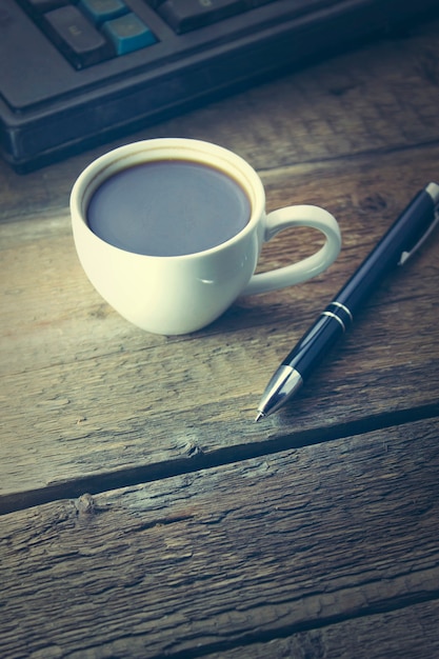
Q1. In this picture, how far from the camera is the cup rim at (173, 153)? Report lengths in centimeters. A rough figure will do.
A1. I'd say 44 cm.

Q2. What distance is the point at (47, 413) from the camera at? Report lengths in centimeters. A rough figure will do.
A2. The point at (47, 413) sits about 42 cm away.

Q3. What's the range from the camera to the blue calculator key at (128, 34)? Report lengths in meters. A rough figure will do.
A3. It's 0.48 m away.

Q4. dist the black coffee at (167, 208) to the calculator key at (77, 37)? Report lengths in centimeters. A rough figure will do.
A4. It comes to 9 cm.

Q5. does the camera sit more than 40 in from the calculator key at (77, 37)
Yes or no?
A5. no

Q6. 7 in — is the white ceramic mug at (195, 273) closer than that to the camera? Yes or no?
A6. no

